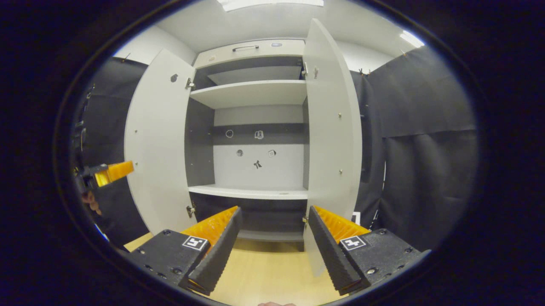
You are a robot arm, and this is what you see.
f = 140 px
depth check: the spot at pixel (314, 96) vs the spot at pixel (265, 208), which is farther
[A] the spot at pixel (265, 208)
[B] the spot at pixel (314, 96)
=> [A] the spot at pixel (265, 208)
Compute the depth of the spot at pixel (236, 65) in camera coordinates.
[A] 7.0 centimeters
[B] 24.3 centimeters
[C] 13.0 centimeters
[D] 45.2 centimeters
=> [D] 45.2 centimeters
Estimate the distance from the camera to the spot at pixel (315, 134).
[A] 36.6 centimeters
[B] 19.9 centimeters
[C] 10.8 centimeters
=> [A] 36.6 centimeters
